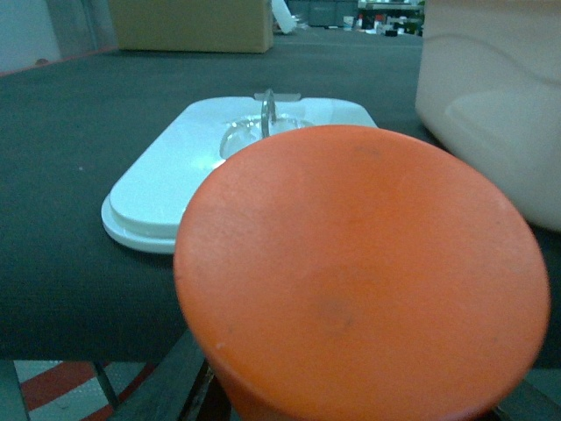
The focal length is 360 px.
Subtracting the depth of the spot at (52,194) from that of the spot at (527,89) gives -7.6 cm.
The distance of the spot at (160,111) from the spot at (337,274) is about 50.3 cm.
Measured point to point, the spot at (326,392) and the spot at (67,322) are 19.7 cm apart.
